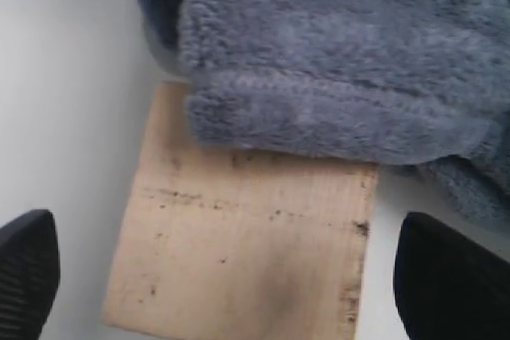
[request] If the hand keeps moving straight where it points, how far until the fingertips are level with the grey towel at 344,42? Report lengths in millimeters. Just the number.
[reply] 37
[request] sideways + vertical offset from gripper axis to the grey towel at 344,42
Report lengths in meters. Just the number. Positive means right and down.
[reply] 0.033, -0.049
